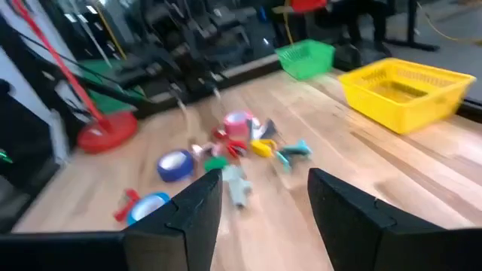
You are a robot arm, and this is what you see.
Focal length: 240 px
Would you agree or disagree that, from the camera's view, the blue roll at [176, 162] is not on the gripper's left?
disagree

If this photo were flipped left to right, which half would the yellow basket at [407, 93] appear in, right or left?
left

